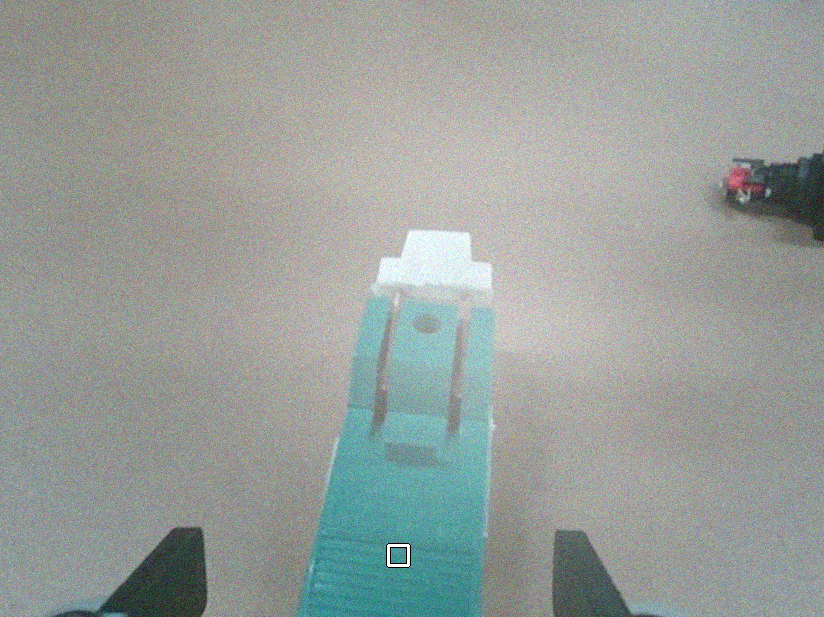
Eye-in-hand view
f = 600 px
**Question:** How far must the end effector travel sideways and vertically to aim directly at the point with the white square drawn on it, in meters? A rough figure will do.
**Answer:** Right: 0.01 m, up: 0.01 m

